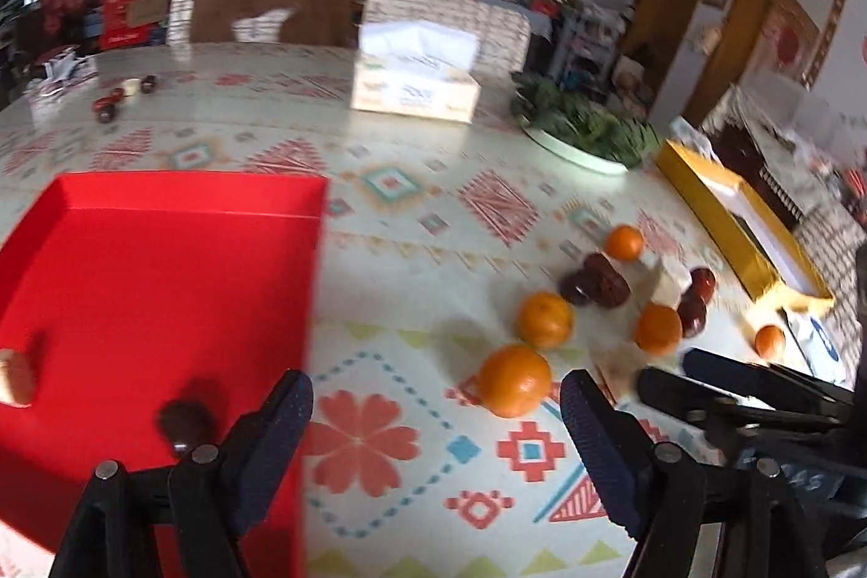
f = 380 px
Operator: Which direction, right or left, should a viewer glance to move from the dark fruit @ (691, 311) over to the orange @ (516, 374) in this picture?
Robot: left
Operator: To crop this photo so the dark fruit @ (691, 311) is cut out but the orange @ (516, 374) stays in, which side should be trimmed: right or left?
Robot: right
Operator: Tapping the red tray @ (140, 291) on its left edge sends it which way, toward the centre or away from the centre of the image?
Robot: toward the centre
